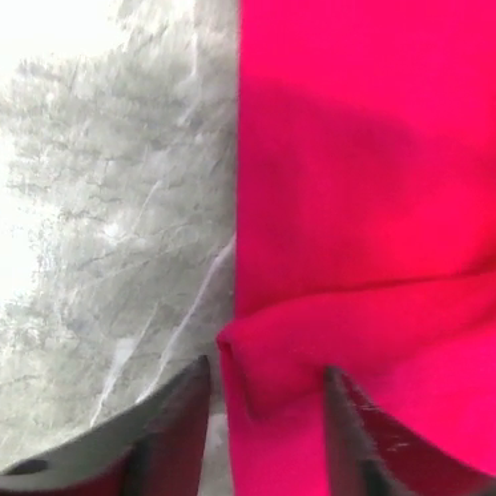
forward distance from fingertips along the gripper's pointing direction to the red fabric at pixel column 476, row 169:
6.6 centimetres
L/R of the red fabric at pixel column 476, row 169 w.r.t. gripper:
Right
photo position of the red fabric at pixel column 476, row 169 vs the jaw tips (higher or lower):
Higher
